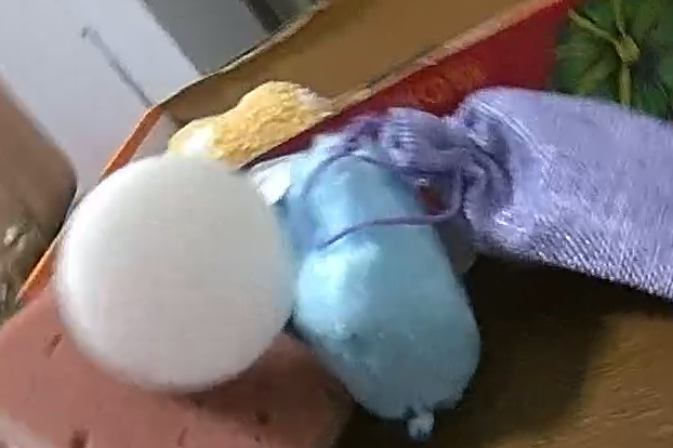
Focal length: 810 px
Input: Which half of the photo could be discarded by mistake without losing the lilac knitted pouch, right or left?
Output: left
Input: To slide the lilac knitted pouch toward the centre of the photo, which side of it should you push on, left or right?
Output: right
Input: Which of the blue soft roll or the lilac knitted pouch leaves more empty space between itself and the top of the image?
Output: the blue soft roll
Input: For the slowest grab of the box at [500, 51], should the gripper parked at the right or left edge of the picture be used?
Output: left
